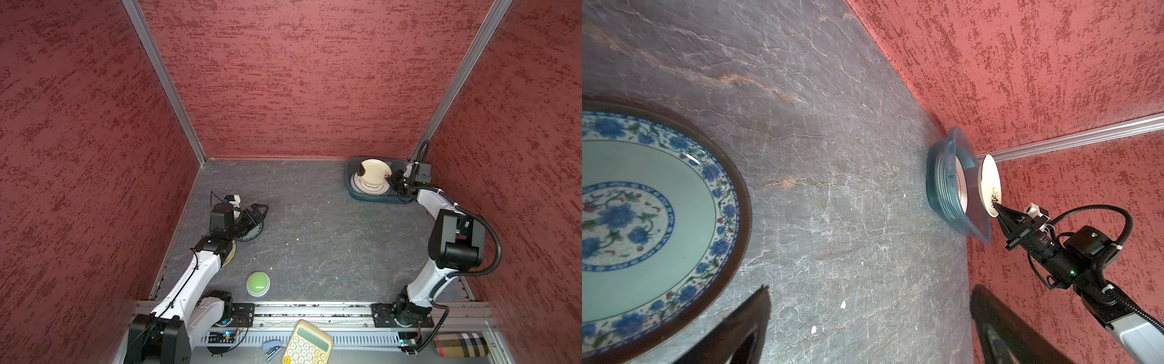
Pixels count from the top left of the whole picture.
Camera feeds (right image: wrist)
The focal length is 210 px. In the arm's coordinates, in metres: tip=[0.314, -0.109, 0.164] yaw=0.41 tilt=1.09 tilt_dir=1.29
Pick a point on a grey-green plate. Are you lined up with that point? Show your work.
Grey-green plate: at (645, 220)
Going straight down, the gripper lands at: (735, 273)
Gap right in the image ≈ -0.066 m
Gap up in the image ≈ 0.039 m
Image right, in the arm's axes = (cos(yaw), sin(yaw)) = (cos(0.41), sin(0.41)) = (0.917, 0.399)
Image up, in the arm's axes = (-sin(yaw), cos(yaw)) = (-0.399, 0.917)
Move = gap right × image right + gap up × image up = -0.066 × (0.917, 0.399) + 0.039 × (-0.399, 0.917) = (-0.076, 0.009) m
Goal = tip + move = (0.314, -0.109) + (-0.076, 0.009) = (0.238, -0.100) m
Distance to move = √((-0.076)² + 0.009²) = 0.077 m
Lined up (within 0.02 m)? 0.077 ≥ 0.02, so no
